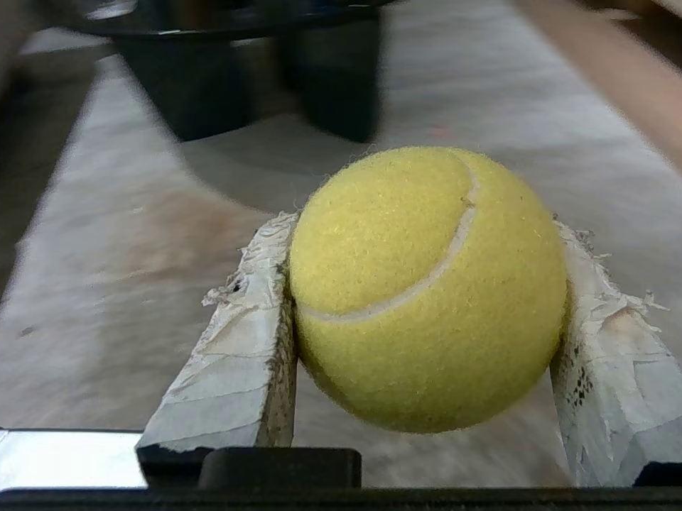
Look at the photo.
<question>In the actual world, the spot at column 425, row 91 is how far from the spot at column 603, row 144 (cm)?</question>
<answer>Best guess: 54 cm.</answer>
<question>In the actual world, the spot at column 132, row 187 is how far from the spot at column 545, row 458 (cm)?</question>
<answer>Best guess: 111 cm.</answer>
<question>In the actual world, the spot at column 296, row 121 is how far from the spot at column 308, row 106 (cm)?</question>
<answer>Best guess: 9 cm.</answer>
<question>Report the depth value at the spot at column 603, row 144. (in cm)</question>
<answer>It's 114 cm away.</answer>
